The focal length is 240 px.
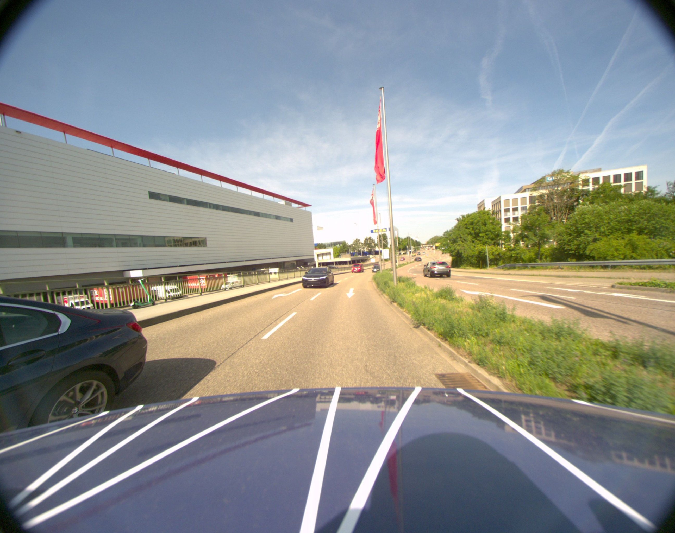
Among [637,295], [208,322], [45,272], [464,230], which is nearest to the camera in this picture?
[208,322]

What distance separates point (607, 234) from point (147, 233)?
229 feet

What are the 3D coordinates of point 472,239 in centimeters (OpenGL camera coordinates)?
(2768, 623, -4922)

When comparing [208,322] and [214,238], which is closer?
[208,322]

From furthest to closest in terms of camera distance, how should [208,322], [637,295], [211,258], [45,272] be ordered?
[211,258]
[45,272]
[637,295]
[208,322]

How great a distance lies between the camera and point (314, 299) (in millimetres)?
12044

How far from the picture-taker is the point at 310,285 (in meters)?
17.0

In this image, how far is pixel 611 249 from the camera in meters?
17.3

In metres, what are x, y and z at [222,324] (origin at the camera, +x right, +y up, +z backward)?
(-3.52, -1.68, -7.15)

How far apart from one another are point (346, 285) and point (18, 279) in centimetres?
4843

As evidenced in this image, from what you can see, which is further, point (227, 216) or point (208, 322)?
point (227, 216)

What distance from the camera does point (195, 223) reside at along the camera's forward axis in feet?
194

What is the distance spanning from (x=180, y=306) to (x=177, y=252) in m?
54.7

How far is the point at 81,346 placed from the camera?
230 cm

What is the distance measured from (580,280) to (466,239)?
114 feet

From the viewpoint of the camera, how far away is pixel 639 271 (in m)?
15.3

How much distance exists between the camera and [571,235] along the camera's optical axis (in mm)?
24902

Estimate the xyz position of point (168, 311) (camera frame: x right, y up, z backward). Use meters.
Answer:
(-6.15, -1.54, -8.57)

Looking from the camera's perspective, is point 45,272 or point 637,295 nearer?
point 637,295

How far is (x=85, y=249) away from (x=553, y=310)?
59.6m

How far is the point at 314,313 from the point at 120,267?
54.0 meters

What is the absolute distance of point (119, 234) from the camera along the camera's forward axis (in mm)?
44760

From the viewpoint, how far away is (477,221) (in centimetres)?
5191
